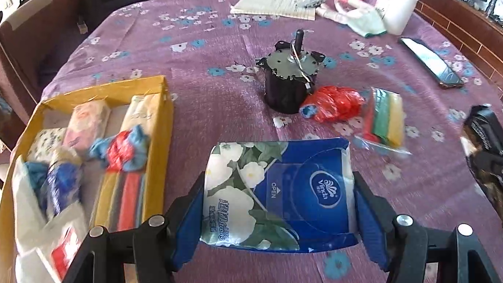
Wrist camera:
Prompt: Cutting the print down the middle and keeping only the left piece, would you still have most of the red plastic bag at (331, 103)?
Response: No

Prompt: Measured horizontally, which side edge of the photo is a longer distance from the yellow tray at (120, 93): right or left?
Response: Right

